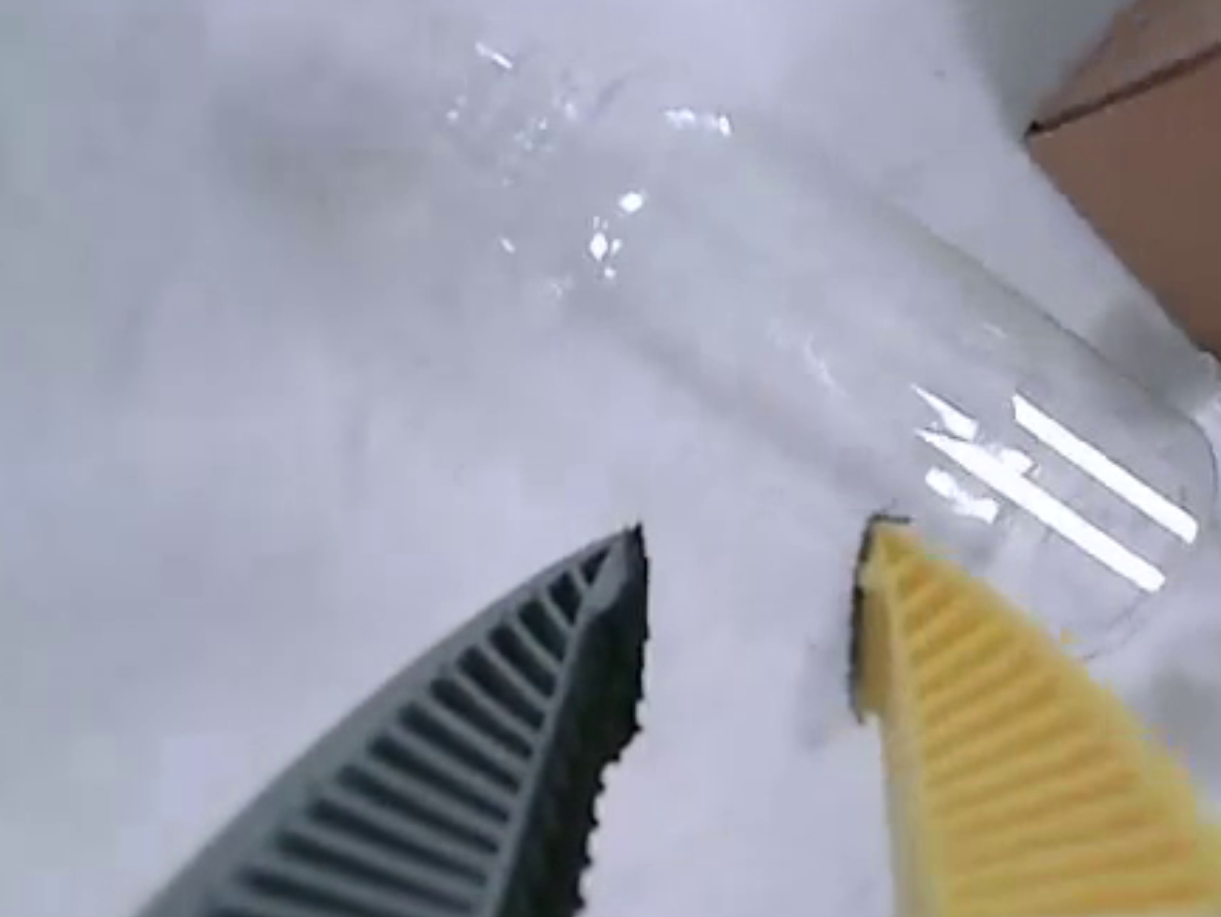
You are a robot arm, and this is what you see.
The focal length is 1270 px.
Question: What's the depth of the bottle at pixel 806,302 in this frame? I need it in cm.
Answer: 19.6

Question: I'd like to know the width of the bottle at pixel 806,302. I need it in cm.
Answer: 4.3

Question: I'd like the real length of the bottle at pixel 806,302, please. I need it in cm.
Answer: 14.2

